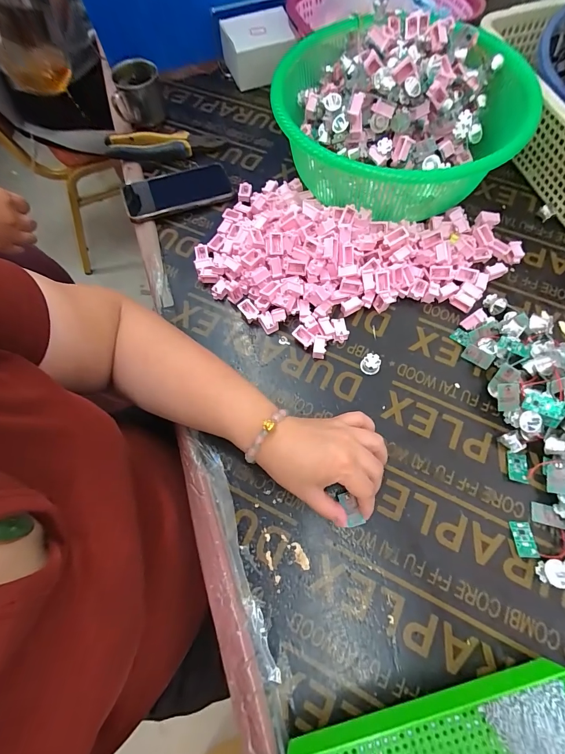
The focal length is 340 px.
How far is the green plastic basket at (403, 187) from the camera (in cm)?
46.1
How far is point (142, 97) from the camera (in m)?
0.540
